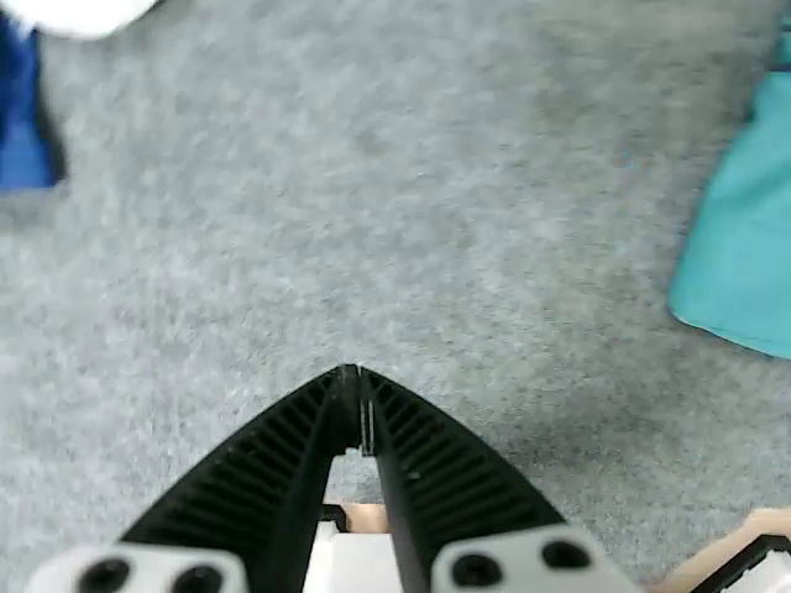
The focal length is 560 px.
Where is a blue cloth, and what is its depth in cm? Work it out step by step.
Position in the image: (26, 157)
Endpoints: (29, 32), (29, 188)
Span in pixels = 188 - 32 = 156 px
Real span ≈ 5.4 cm
Distance = focal length × real span / span in pixels = 560 × 5.4 / 156 = 19.4 cm
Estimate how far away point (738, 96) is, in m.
0.204
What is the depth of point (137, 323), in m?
0.240
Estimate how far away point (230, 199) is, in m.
0.220
